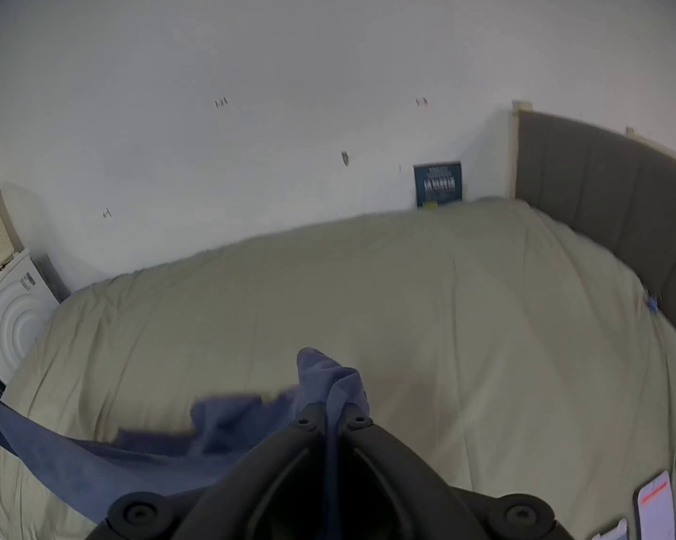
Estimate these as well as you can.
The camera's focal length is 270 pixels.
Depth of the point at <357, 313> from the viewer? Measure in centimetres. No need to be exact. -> Looking through the camera, the point at <357, 313> is about 47 centimetres away.
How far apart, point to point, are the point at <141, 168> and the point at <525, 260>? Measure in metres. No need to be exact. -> Taking depth into account, the point at <141, 168> and the point at <525, 260> are 1.20 metres apart.
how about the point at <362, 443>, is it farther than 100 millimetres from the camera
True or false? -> False
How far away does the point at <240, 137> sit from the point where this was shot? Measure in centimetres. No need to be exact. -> Seen from the camera, the point at <240, 137> lies at a depth of 78 centimetres.
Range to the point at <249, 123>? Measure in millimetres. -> In camera coordinates, the point at <249, 123> has a depth of 754 millimetres.
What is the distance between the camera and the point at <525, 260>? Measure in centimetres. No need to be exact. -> The point at <525, 260> appears at a camera distance of 48 centimetres.
